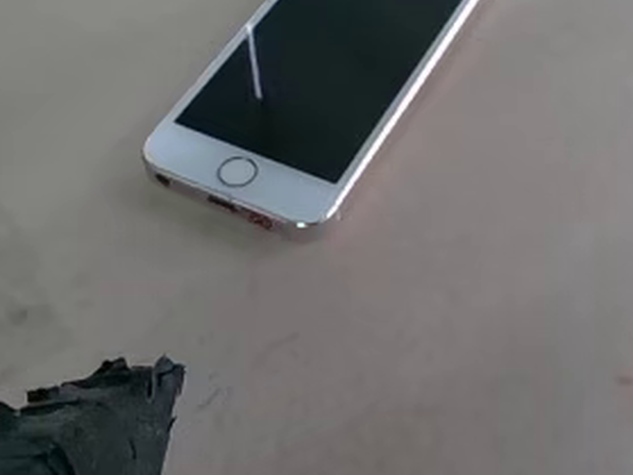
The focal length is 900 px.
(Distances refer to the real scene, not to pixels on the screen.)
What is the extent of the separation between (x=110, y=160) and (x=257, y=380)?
8.3 cm

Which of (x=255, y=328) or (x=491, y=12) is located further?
(x=491, y=12)

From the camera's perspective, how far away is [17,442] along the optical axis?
0.075 meters

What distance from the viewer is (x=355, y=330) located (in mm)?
212

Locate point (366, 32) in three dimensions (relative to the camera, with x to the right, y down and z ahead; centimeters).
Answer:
(1.5, -5.9, 26.6)

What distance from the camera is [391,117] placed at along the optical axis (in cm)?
24.6

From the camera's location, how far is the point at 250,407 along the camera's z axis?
0.202 m

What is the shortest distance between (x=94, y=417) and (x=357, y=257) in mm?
148

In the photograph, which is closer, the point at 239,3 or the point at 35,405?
the point at 35,405

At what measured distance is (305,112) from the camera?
9.79 inches

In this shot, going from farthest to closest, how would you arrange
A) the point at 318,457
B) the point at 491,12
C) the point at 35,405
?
the point at 491,12 > the point at 318,457 > the point at 35,405

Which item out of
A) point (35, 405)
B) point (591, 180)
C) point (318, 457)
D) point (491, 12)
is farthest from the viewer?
point (491, 12)

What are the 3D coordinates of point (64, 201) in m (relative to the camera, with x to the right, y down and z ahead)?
(-0.066, -0.009, 0.244)

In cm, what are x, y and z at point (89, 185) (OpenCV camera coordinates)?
(-6.0, -1.3, 24.7)

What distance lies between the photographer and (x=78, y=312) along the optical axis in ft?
0.727

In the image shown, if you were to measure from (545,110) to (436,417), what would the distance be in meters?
0.101

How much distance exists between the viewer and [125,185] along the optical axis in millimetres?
246

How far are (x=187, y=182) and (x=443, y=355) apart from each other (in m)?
0.082

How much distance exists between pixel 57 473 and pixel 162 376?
0.028 m

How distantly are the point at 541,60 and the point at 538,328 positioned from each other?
0.093 meters

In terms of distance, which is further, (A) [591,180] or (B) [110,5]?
(B) [110,5]

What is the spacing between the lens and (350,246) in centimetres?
22.8

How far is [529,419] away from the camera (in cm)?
19.4
